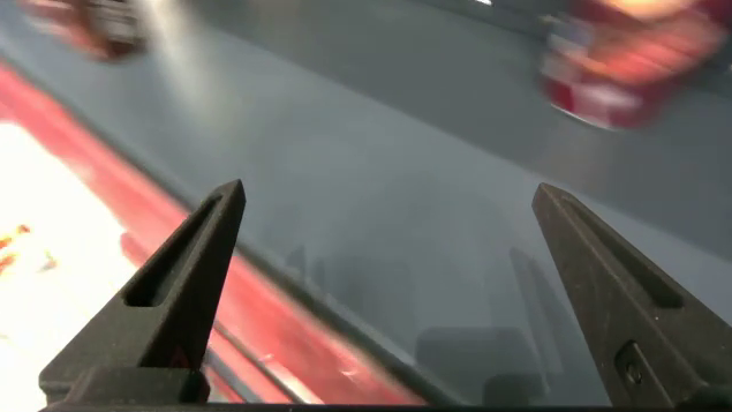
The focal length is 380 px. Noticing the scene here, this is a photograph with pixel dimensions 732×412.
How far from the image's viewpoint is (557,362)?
0.16 metres

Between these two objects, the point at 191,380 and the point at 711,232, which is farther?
the point at 711,232

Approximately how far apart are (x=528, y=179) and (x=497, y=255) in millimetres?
60

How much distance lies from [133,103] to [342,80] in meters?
0.15

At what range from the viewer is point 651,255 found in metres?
0.20

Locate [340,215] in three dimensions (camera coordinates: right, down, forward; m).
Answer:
(-0.014, 0.005, 0.210)

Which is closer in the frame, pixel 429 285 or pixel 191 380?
pixel 191 380

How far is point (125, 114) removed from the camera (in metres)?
0.26

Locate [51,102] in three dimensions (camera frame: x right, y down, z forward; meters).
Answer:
(-0.237, -0.078, 0.278)

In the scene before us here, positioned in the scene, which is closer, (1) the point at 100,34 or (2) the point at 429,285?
(2) the point at 429,285

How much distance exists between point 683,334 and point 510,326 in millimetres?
109

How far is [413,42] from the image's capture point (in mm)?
316

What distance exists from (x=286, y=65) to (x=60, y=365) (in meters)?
0.27

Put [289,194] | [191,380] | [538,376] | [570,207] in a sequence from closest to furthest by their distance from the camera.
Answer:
1. [191,380]
2. [570,207]
3. [538,376]
4. [289,194]

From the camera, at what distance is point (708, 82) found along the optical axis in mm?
279

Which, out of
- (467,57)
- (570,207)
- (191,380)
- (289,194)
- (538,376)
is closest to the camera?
(191,380)

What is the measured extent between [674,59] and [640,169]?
0.07m

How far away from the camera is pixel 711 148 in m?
0.24

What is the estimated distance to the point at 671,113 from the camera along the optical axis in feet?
0.85

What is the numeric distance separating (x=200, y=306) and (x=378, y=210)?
0.14 metres

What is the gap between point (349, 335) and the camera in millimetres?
172

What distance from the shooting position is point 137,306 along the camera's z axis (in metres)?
0.08

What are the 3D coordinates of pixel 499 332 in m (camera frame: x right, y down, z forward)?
(0.061, 0.058, 0.171)
